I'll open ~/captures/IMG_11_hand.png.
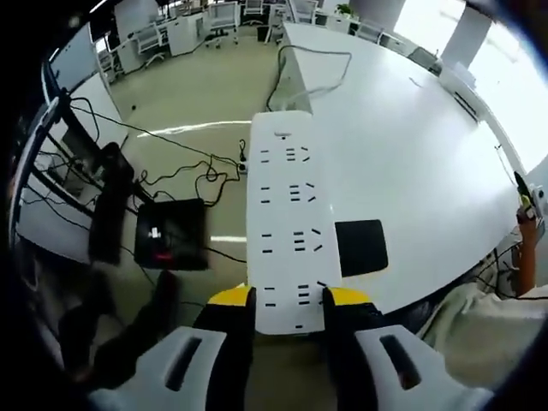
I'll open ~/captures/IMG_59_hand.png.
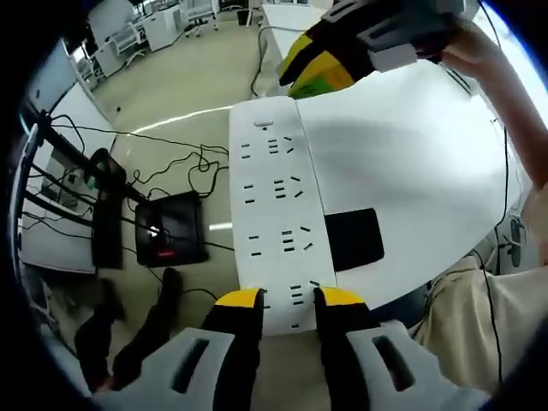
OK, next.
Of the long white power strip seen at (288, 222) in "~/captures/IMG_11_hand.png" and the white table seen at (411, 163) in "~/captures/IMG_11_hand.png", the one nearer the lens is the long white power strip.
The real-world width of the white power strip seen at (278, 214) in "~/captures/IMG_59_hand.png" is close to 71 mm.
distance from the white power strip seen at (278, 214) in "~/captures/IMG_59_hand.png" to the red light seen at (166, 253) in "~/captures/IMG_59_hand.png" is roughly 882 mm
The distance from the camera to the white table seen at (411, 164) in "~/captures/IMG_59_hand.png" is 188 mm.
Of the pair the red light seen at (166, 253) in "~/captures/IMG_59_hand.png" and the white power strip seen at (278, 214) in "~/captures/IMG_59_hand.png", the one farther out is the red light.
